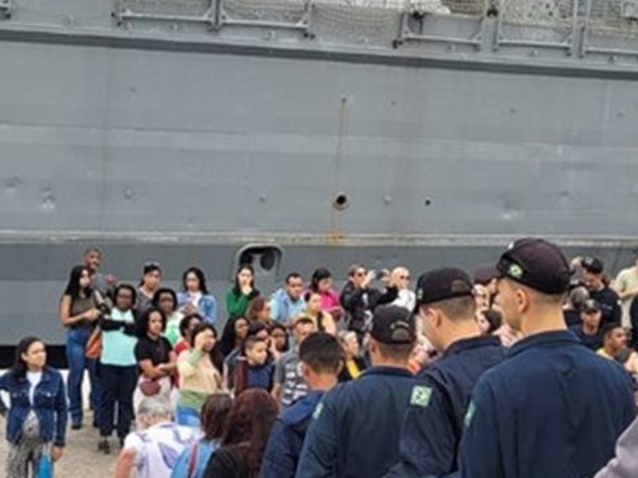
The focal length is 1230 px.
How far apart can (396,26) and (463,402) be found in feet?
46.7

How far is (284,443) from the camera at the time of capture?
17.1ft

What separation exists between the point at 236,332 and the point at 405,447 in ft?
24.8

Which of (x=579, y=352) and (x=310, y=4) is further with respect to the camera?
(x=310, y=4)

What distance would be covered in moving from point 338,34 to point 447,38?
5.54ft

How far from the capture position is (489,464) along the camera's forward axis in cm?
347

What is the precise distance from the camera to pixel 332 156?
17.6 meters

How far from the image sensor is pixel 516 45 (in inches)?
734

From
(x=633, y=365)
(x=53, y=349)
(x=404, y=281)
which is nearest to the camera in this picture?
(x=633, y=365)

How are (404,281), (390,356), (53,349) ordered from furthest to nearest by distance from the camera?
(53,349), (404,281), (390,356)

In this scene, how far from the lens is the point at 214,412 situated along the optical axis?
600cm

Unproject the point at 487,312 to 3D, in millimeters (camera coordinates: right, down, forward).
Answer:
(1387, 618, 10371)

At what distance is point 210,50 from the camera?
16.6 meters

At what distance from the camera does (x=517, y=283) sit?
3.60 meters

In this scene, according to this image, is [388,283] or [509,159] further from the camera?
[509,159]

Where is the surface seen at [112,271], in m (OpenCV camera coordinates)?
(-2.75, 0.44, 16.25)

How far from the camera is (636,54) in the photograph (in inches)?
758

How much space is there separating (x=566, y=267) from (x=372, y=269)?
47.2 ft

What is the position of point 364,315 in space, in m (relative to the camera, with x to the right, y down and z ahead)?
(0.49, 0.84, 13.48)

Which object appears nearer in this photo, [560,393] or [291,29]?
[560,393]

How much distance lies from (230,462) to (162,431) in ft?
6.78

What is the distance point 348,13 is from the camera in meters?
17.6

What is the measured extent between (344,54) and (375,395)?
1313cm
